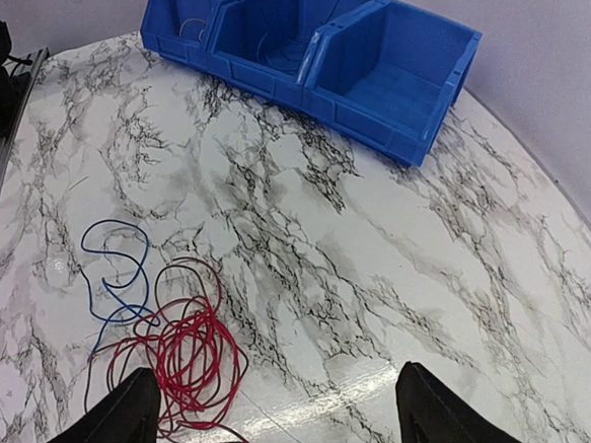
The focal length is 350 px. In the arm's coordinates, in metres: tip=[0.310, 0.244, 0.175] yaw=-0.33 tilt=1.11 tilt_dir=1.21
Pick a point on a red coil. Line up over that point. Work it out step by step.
Red coil: pixel (187, 348)
Going straight down, the gripper lands at: (270, 421)
Offset right in the picture ≈ -0.065 m
Offset up in the picture ≈ 0.056 m
Picture right, in the arm's axes = (cos(yaw), sin(yaw)) = (cos(-0.33), sin(-0.33)) = (0.946, -0.324)
Picture up, in the arm's axes = (-sin(yaw), cos(yaw)) = (0.324, 0.946)
Move = offset right * picture right + offset up * picture up = -0.065 * (0.946, -0.324) + 0.056 * (0.324, 0.946) = (-0.043, 0.074) m
Target = tip + move = (0.310, 0.244) + (-0.043, 0.074) = (0.267, 0.318) m
Length of the move = sqrt((-0.043)^2 + 0.074^2) = 0.086 m
Lined up before moving (within 0.02 m)? 0.086 >= 0.02, so no
